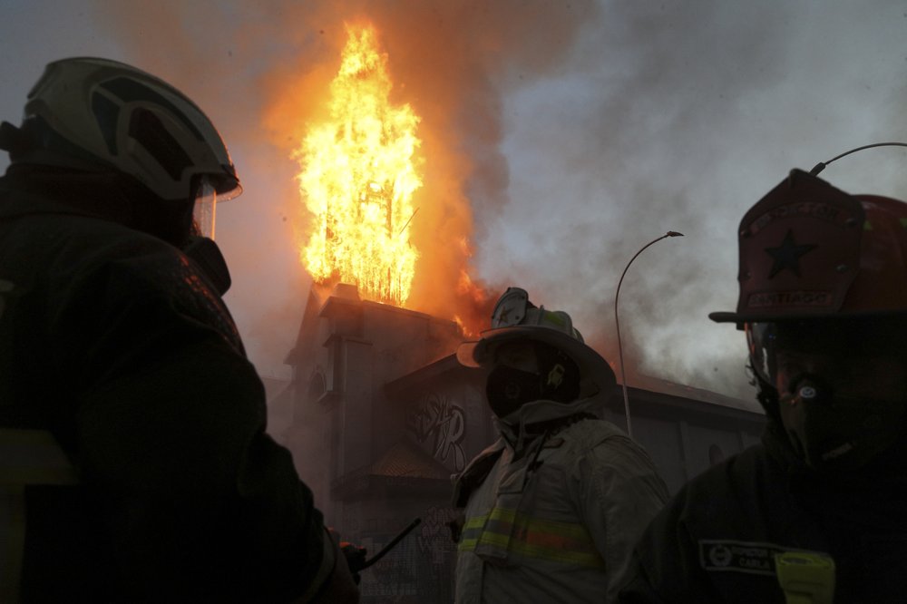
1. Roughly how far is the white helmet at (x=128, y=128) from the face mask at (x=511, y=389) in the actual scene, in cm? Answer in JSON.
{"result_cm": 108.8}
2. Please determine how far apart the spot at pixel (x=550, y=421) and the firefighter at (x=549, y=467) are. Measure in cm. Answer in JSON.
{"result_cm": 17.3}
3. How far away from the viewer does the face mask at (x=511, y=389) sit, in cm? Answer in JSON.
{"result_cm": 177.0}
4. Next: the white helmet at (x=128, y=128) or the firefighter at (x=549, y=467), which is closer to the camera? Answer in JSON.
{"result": "white helmet"}
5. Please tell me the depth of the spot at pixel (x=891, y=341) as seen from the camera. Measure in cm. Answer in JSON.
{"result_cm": 87.7}
